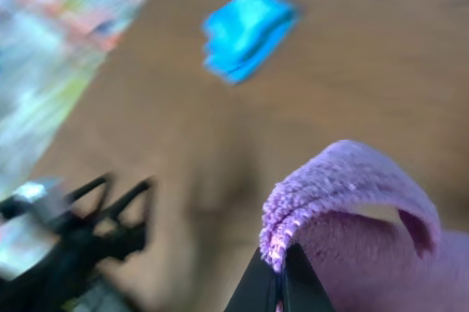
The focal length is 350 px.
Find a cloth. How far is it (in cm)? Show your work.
Position in the image: (247, 27)
Edges: (219, 9), (269, 54)
Apparent size = sqrt((269 - 219)^2 + (54 - 9)^2) = 67 px
Actual size: about 12.3 cm
Depth = focal length * actual size / apparent size = 350 * 12.3 / 67 = 64.3 cm
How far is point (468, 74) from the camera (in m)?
0.454
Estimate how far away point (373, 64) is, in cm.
52.1
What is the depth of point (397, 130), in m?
0.470
